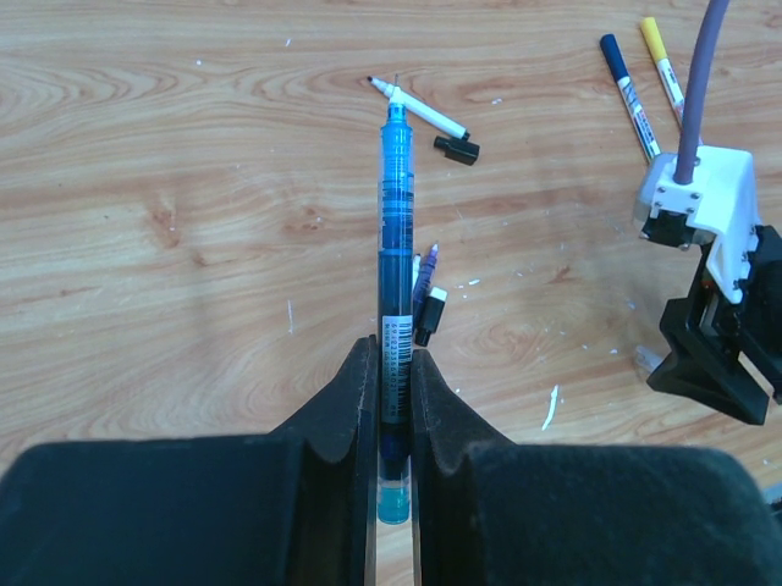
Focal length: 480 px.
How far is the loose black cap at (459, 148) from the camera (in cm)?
35.5
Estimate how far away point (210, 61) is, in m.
0.324
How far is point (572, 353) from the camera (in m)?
0.357
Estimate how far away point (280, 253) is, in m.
0.313
